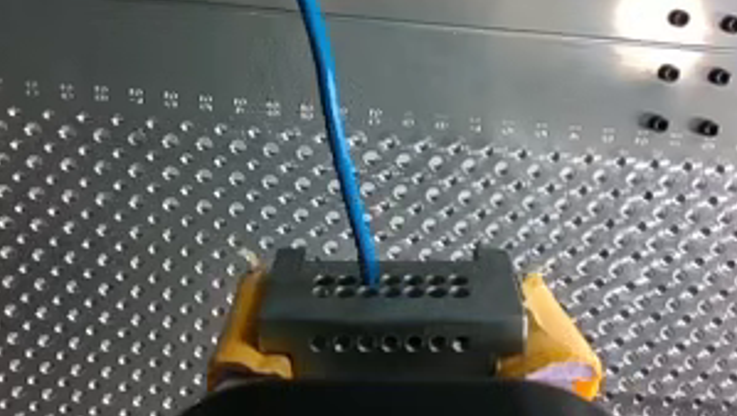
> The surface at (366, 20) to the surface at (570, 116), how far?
They're about 0.133 m apart.
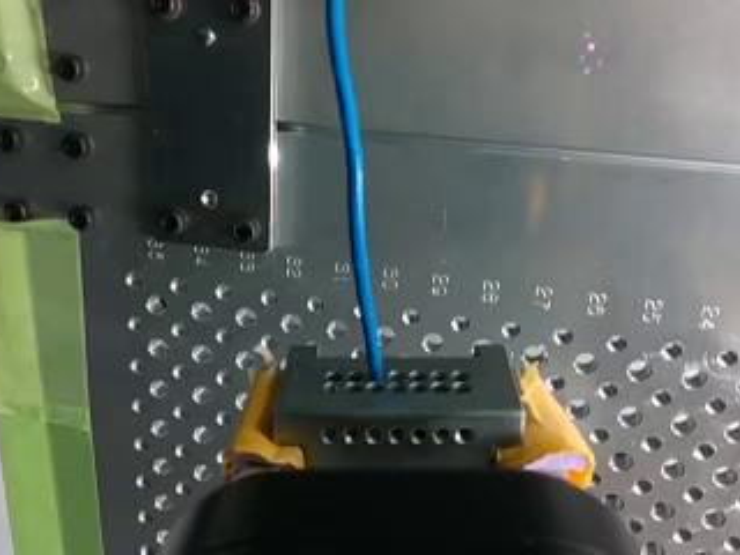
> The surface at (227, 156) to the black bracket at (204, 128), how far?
They're about 0.013 m apart.
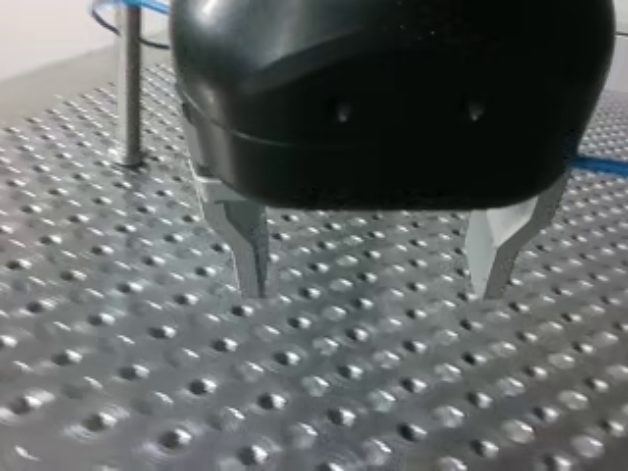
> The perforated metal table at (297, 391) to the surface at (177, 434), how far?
They're about 0.036 m apart.
